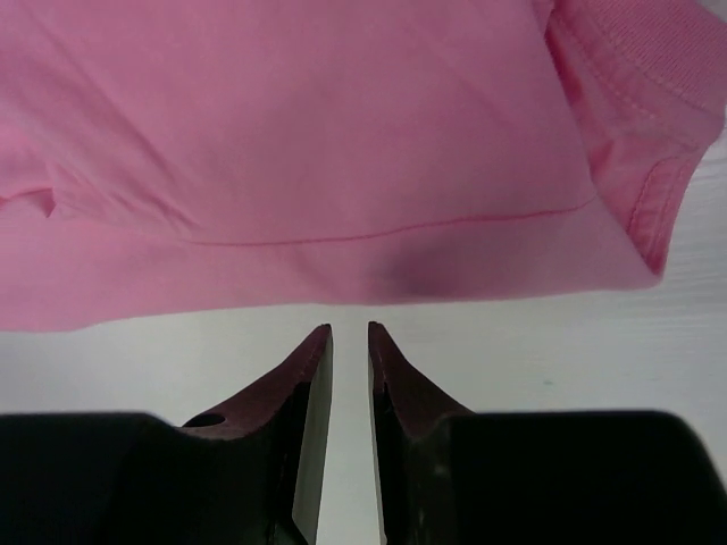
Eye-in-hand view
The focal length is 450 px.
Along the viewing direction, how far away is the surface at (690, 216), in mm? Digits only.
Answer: 149
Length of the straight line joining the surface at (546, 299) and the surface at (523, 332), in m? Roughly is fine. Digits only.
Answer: 0.02
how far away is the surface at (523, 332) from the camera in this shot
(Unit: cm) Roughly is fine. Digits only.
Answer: 19
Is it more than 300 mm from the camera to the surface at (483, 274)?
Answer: no
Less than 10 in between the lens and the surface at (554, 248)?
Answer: yes
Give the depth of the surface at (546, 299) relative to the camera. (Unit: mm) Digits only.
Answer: 182
